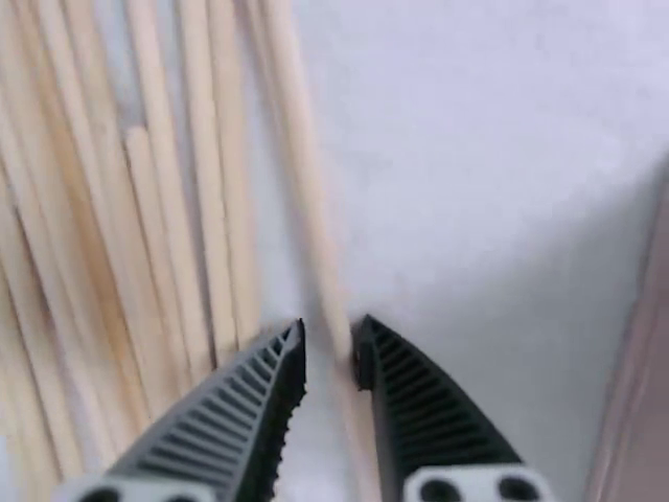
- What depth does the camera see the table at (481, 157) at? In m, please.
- 0.113 m
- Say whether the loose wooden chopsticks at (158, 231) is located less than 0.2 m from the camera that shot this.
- Yes
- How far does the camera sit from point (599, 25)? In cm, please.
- 10.1 cm
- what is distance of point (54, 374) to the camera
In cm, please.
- 15.8 cm
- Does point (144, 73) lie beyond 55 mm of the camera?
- Yes
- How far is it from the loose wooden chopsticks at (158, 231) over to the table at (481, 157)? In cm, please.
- 9.2 cm
